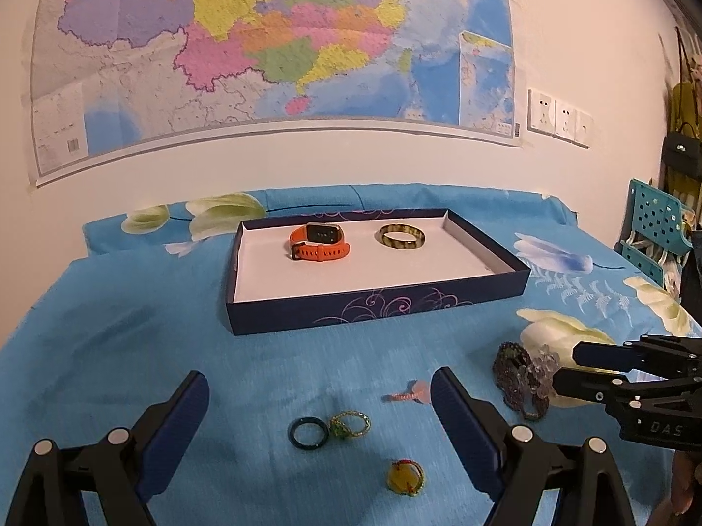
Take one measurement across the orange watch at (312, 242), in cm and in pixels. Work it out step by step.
Actual span ≈ 6.2 cm
Edges: (290, 242), (345, 242)
Apparent span = 345 - 290 = 55 px
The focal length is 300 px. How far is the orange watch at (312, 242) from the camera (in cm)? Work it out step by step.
Depth = focal length × actual span / apparent span = 300 × 6.2 / 55 = 33.8 cm
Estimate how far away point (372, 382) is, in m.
0.196
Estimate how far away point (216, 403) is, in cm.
18.0
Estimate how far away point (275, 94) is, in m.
0.375
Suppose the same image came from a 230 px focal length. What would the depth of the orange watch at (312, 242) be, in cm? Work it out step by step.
Depth = focal length × actual span / apparent span = 230 × 6.2 / 55 = 25.9 cm
